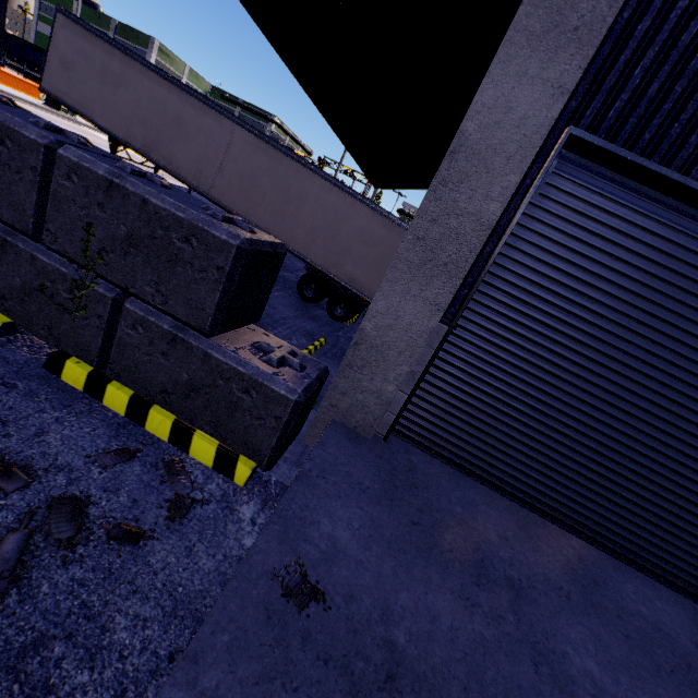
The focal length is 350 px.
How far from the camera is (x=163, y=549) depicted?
2307mm

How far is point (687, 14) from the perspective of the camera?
2723 mm

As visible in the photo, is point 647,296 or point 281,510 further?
point 647,296

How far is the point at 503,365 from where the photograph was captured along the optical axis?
3.81 metres

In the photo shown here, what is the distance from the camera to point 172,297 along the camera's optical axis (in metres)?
3.16

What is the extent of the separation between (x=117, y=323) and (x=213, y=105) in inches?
456

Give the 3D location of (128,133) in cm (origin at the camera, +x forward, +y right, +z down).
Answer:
(1251, -792, -772)

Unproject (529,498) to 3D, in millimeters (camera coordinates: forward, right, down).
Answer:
(4094, 2117, 1759)

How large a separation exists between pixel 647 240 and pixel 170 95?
14.5 metres

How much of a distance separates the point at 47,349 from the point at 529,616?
4.92 metres

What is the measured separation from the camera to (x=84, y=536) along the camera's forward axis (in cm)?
217

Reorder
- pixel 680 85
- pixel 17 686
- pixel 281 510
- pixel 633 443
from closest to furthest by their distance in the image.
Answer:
1. pixel 17 686
2. pixel 281 510
3. pixel 680 85
4. pixel 633 443

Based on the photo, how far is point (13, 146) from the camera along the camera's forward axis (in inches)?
124

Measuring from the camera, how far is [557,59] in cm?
281

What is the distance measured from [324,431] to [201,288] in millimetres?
1850

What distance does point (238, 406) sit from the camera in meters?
3.27

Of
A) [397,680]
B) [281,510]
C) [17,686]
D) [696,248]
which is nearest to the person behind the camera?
[17,686]

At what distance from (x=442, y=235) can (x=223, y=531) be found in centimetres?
312

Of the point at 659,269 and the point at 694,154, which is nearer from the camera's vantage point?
the point at 694,154

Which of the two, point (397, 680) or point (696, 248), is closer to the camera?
point (397, 680)

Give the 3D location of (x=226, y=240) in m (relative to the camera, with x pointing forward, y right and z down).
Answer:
(2.92, -1.03, -0.91)

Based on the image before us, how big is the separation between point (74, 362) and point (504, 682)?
4153mm

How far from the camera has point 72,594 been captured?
1.89m
